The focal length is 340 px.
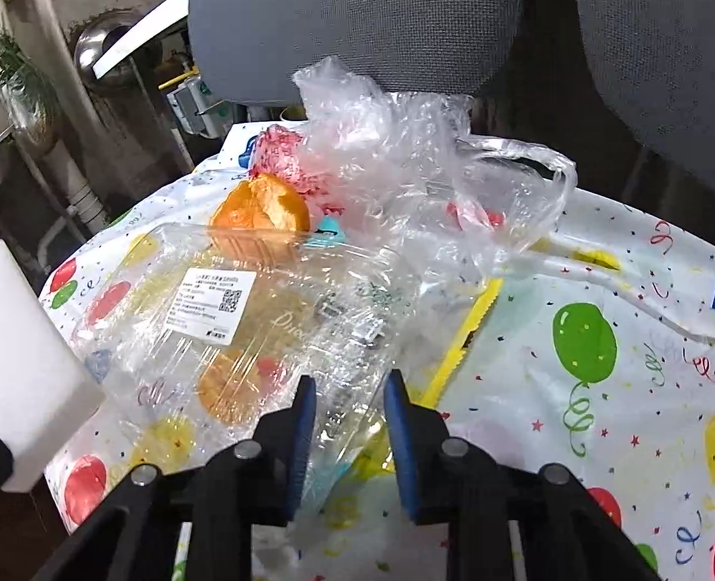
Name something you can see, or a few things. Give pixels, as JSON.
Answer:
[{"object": "clear plastic tray", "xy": [237, 329]}]

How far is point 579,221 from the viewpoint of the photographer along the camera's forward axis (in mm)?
208

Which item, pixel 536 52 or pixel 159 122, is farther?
pixel 159 122

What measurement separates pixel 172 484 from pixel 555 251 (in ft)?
0.765

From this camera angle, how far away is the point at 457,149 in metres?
0.185

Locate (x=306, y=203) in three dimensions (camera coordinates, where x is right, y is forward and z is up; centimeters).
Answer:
(-3.1, 20.6, 5.4)

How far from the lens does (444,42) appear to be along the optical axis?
0.571 feet

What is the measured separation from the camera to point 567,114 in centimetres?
18.1

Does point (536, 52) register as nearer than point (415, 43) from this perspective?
Yes

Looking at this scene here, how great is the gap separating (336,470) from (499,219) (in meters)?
0.158

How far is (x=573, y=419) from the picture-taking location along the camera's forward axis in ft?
0.409

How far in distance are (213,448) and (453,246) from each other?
159mm

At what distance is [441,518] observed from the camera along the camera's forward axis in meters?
0.061

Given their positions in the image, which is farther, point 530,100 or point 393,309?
point 530,100

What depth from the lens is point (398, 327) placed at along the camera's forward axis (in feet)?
0.452

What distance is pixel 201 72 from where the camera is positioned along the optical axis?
339mm

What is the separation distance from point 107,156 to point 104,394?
121.3 centimetres

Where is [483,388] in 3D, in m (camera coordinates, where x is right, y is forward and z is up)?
(0.057, 0.143, -0.044)
